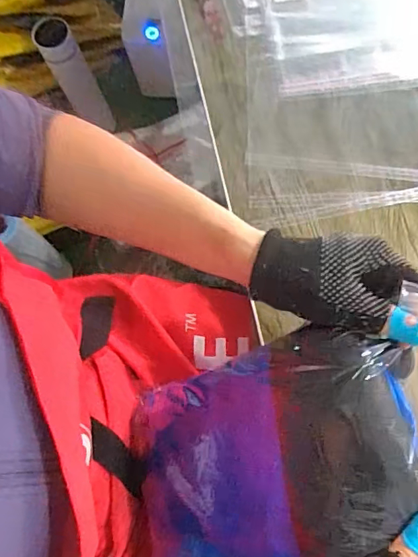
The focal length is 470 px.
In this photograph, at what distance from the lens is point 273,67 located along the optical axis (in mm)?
542

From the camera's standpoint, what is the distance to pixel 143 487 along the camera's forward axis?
0.417 meters

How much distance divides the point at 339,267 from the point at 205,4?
1.277 ft

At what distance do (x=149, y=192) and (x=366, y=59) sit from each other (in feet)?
1.051

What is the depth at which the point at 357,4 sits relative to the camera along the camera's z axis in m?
0.562

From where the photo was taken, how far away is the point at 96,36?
3.612ft

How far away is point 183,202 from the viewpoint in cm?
34.1

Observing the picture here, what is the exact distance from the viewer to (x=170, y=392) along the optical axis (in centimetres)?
41.8

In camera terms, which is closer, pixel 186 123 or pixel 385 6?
pixel 385 6

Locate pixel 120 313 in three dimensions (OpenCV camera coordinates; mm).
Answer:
(-85, 41, 493)

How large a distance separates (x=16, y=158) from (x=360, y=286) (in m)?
0.237

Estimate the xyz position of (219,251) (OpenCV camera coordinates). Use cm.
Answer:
(1.0, -1.5, 34.4)

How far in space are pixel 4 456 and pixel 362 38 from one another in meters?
0.525

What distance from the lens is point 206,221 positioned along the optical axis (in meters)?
0.336

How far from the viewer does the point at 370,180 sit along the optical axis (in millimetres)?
485

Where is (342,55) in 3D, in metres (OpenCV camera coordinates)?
(0.143, -0.222, 0.536)

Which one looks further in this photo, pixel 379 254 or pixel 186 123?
pixel 186 123

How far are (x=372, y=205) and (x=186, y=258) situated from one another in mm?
211

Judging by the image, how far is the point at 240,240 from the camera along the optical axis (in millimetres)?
324

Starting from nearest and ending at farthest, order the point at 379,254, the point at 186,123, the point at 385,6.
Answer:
the point at 379,254, the point at 385,6, the point at 186,123

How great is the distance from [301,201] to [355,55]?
171 millimetres

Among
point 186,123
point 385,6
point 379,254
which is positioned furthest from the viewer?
point 186,123
